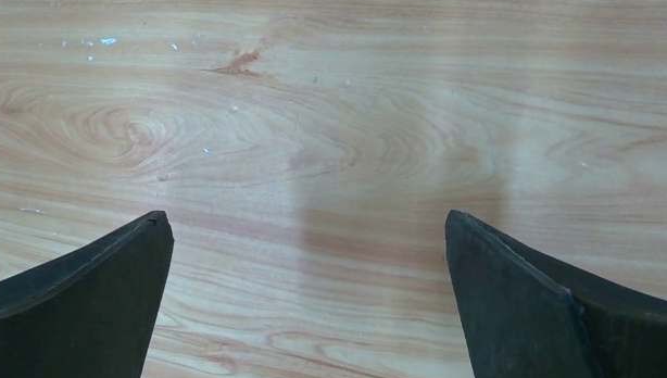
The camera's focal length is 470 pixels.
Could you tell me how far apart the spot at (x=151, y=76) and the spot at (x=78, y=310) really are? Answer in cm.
Approximately 16.2 cm.

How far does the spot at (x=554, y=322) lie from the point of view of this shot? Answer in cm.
Roughly 8.7 cm from the viewpoint.

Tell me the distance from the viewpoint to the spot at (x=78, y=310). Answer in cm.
Close to 9.1 cm.

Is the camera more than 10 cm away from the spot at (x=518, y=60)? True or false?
true

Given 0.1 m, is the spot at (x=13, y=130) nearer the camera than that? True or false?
false

